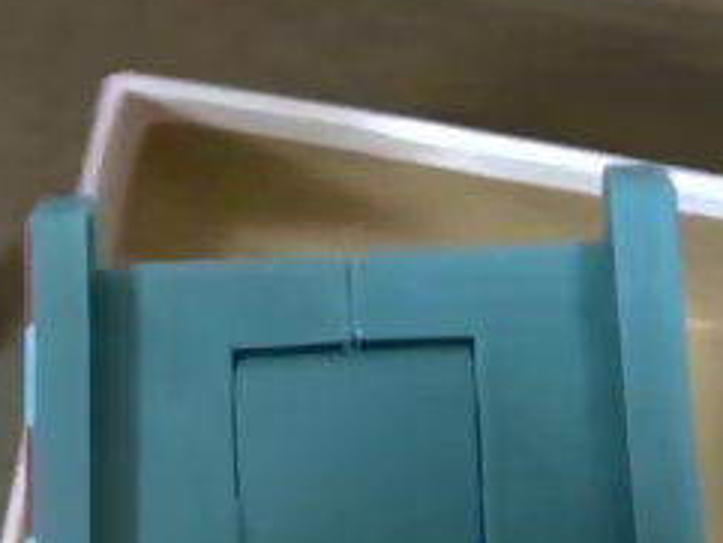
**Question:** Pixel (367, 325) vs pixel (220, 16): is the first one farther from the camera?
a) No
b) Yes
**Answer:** a

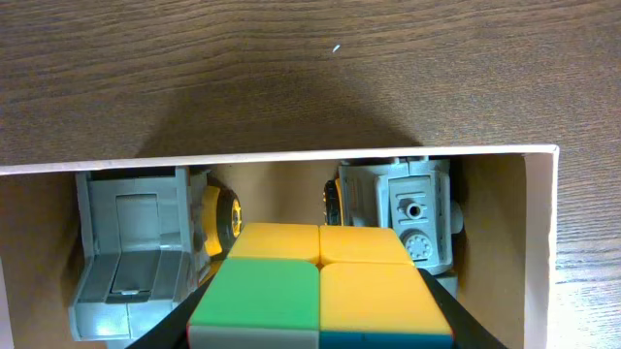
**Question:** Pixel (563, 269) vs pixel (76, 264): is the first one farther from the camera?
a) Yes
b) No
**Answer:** a

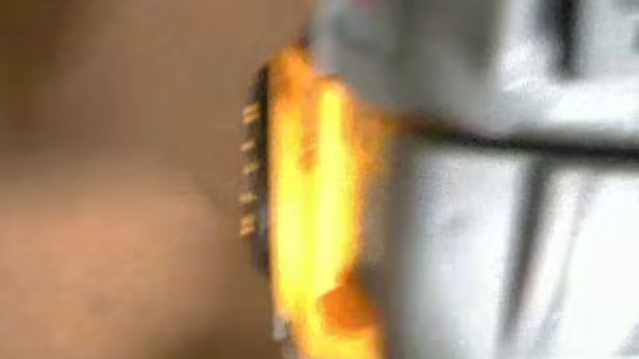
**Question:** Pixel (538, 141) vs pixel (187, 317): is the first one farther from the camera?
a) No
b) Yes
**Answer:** a

